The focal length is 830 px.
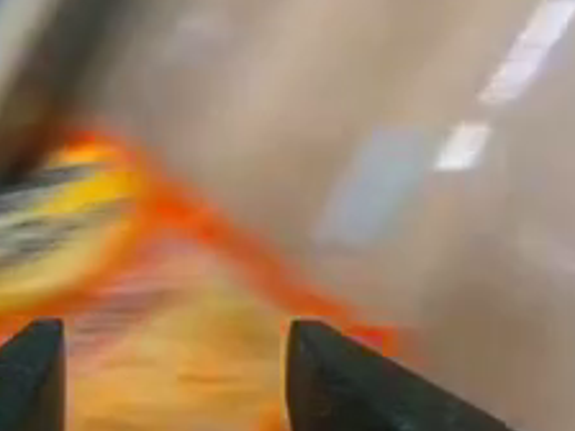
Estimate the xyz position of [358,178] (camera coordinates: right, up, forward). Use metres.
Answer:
(0.019, 0.011, 0.255)

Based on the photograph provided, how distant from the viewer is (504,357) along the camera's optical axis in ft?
0.795

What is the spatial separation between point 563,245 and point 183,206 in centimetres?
10.3

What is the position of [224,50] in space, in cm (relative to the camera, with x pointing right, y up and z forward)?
(-2.1, 5.2, 26.6)

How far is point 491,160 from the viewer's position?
0.250 meters

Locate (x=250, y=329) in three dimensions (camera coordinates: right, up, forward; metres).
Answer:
(-0.010, -0.029, 0.212)

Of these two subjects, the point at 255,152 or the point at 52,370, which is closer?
the point at 52,370

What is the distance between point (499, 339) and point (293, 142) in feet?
0.261

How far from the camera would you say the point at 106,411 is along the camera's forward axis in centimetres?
18.4

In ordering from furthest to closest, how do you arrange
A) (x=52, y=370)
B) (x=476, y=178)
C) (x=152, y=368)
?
(x=476, y=178)
(x=152, y=368)
(x=52, y=370)

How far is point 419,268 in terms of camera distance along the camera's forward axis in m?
0.249

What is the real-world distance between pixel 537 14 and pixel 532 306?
3.23 inches

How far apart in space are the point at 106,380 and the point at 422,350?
97 mm

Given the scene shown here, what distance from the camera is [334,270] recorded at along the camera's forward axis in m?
0.252

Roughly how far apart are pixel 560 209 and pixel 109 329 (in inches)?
5.06

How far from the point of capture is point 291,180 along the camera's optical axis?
25.7cm

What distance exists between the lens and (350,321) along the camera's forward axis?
0.801ft

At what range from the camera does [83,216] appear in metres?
0.207

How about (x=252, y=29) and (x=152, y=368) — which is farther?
(x=252, y=29)

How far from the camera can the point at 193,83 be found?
10.48 inches

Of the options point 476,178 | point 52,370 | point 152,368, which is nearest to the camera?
point 52,370

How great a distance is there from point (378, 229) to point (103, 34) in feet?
0.360

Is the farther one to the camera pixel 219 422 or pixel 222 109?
pixel 222 109
